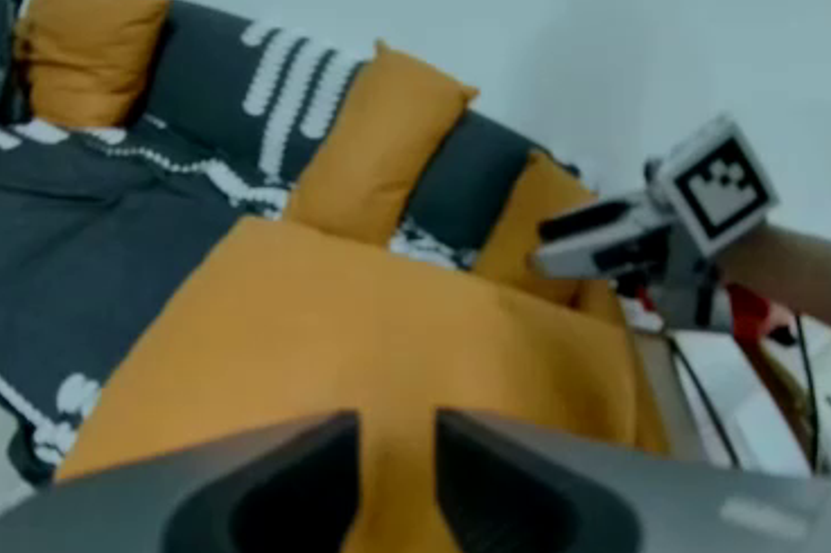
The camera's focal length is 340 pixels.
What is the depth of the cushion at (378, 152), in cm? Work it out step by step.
Actual size ≈ 15.1 cm
Endpoints: (333, 127), (418, 174)
Apparent size = sqrt((418 - 333)^2 + (174 - 127)^2) = 97 px
Depth = focal length * actual size / apparent size = 340 * 15.1 / 97 = 52.9 cm
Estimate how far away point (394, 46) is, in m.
0.598
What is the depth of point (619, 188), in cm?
62.9
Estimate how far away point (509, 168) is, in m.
0.598
